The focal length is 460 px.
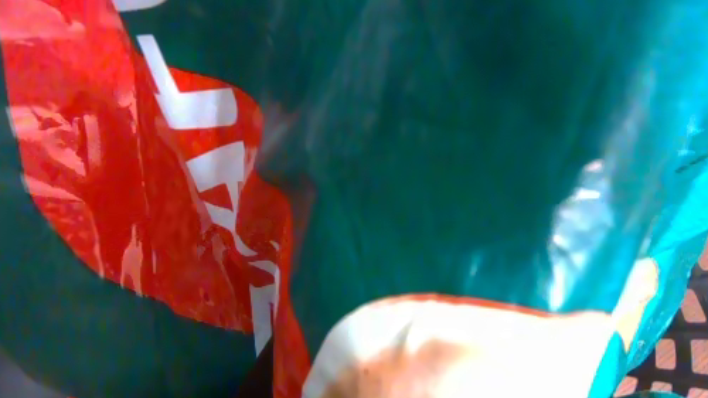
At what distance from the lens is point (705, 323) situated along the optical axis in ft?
0.880

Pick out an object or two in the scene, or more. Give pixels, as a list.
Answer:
- teal bag (463, 118)

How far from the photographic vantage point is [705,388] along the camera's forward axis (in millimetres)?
260

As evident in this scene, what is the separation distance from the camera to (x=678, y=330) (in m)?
0.282

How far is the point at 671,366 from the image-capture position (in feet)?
0.928
